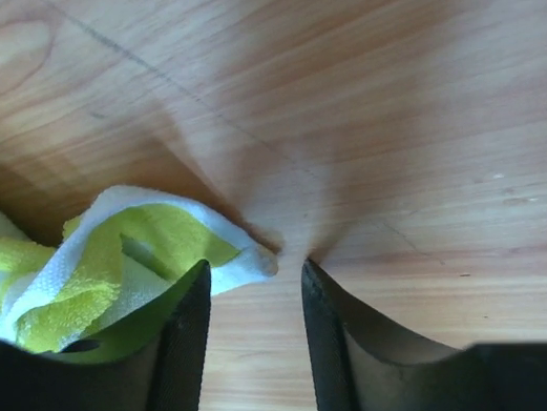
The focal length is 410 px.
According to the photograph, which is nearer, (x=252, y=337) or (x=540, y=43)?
(x=540, y=43)

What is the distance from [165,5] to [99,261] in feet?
0.25

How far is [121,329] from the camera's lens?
0.270ft

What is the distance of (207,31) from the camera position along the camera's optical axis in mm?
89

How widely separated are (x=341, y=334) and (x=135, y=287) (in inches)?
3.38

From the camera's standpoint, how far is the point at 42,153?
129mm

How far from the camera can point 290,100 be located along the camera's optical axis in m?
0.10

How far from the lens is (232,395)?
0.924ft

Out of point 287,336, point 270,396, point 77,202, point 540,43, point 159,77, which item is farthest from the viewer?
point 270,396

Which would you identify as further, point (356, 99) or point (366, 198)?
point (366, 198)

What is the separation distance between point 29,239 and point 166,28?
0.12 metres

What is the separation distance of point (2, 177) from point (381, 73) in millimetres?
134

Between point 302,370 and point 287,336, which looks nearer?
point 287,336

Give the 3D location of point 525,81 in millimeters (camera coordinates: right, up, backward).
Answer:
(51, 25, -84)

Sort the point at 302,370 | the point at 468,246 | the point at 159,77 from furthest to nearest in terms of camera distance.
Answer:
1. the point at 302,370
2. the point at 468,246
3. the point at 159,77

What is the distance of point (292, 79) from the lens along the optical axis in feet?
0.31

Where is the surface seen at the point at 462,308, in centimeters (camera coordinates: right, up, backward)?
(6.9, -3.7, -14.8)

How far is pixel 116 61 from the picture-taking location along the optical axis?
0.323 feet

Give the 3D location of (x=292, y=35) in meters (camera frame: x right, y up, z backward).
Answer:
(0.004, 0.036, -0.086)

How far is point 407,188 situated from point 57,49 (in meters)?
0.10

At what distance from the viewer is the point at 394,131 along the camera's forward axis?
99 millimetres

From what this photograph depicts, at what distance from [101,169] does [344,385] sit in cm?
9.9

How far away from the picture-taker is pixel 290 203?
124 mm
